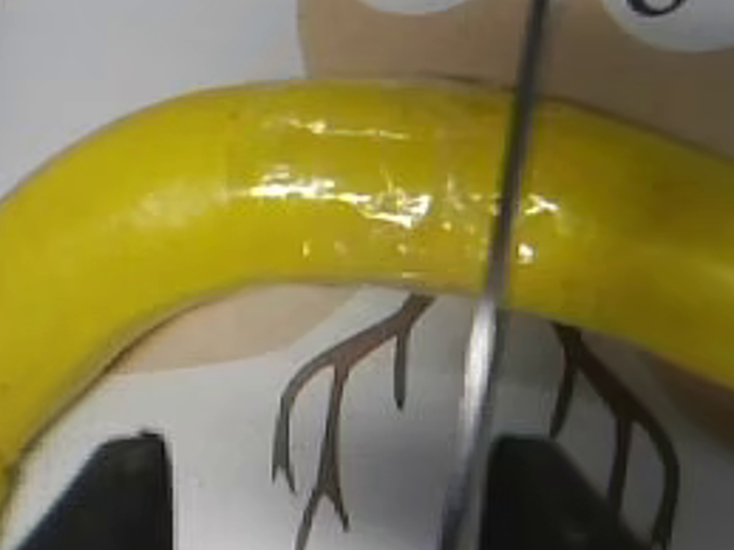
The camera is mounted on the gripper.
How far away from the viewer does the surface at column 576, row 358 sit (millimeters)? 240mm
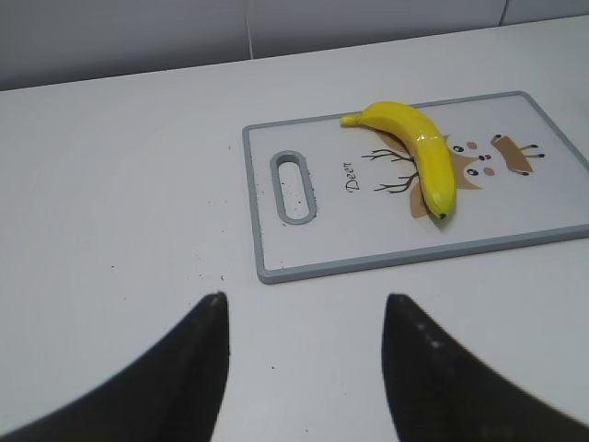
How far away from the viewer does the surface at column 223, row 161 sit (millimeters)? 525mm
